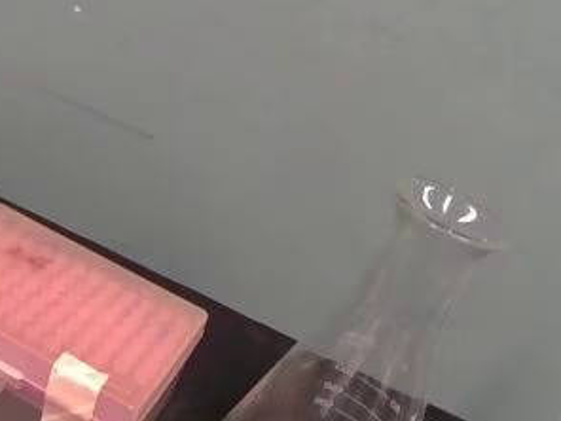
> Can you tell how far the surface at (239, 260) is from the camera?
It's roughly 72.7cm from the lens.
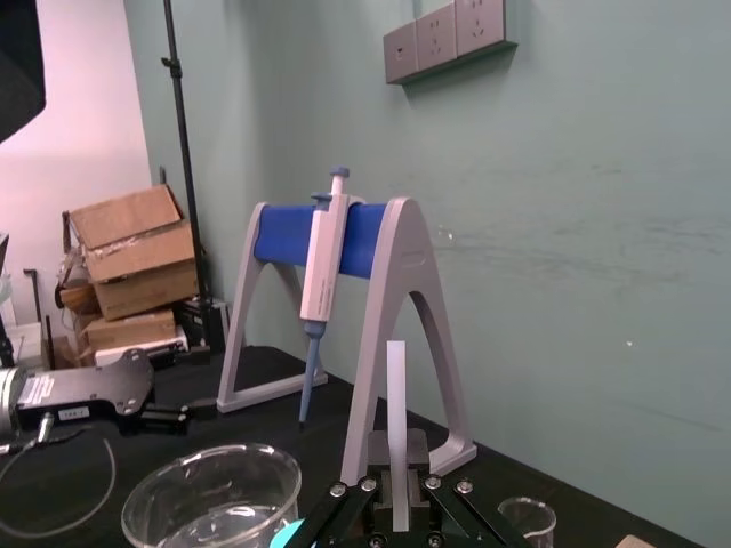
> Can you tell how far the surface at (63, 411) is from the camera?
It's roughly 35.8cm from the lens.
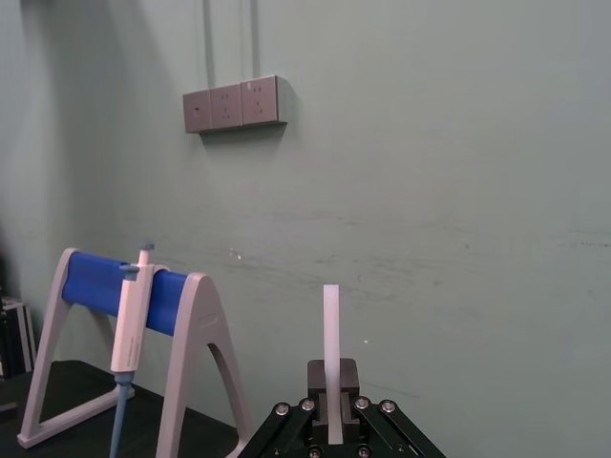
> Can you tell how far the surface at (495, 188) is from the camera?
It's roughly 57.9cm from the lens.
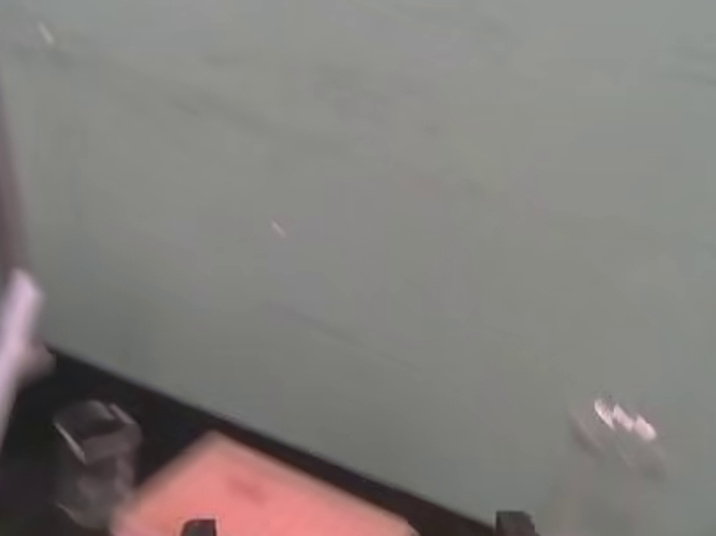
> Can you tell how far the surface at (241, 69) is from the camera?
It's roughly 68.9cm from the lens.
